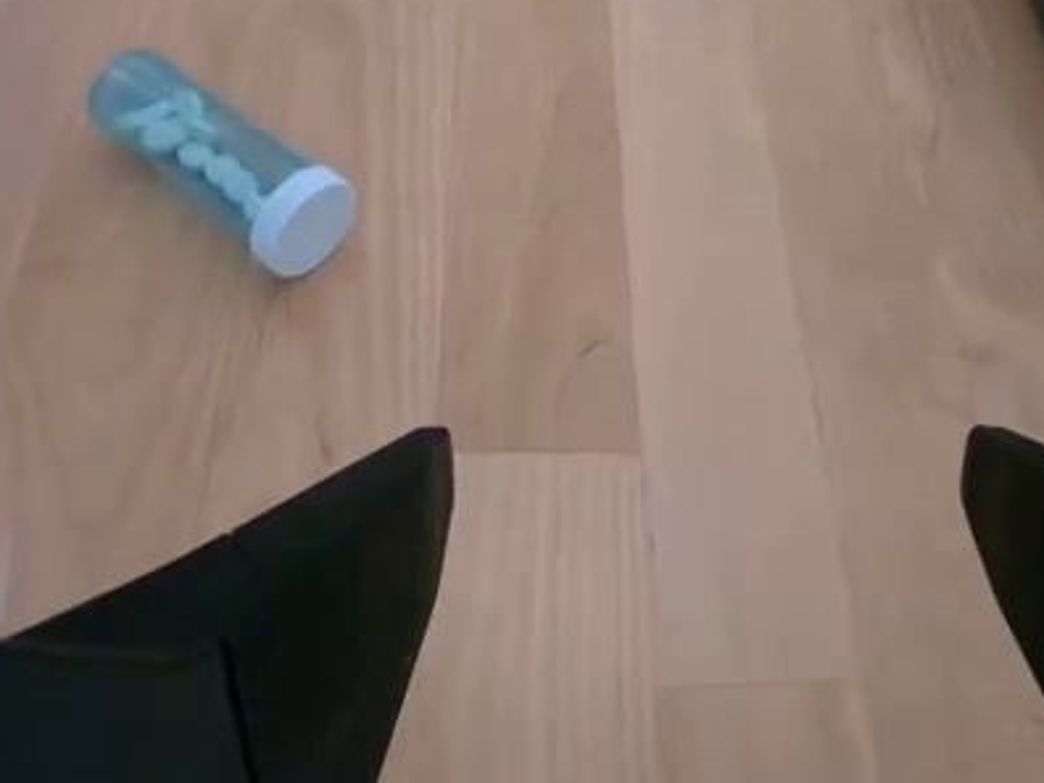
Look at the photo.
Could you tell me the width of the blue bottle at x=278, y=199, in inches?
0.9 inches.

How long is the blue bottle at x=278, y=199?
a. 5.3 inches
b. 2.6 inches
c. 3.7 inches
b

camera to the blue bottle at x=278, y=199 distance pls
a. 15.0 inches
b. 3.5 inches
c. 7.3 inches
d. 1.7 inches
c

